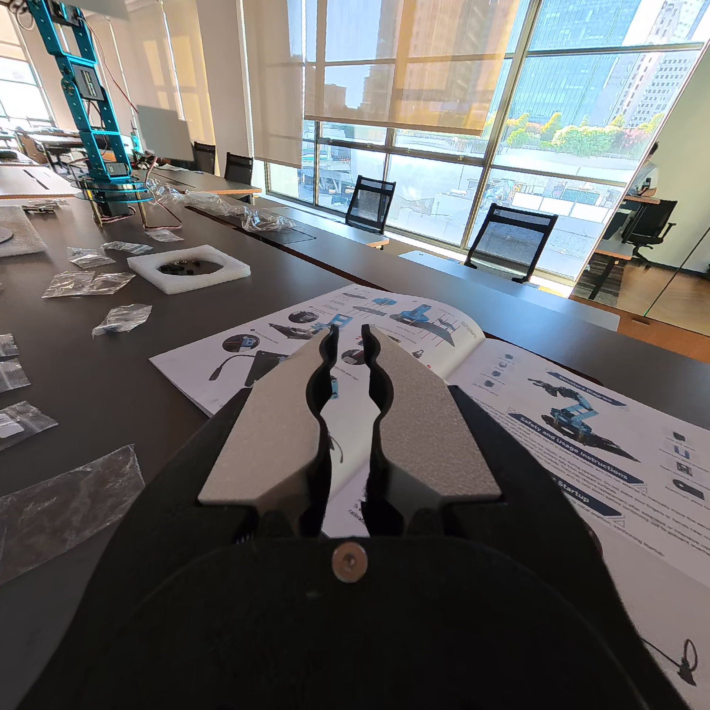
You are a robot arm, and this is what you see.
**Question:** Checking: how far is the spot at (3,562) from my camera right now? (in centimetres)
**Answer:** That's 13.6 centimetres.

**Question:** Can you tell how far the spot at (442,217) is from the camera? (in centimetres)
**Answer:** Roughly 345.7 centimetres from the viewpoint.

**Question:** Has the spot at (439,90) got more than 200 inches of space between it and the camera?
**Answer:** No

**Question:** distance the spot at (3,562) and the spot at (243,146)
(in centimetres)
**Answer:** About 589.7 centimetres apart.

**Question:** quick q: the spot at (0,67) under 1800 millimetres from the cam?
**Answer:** No

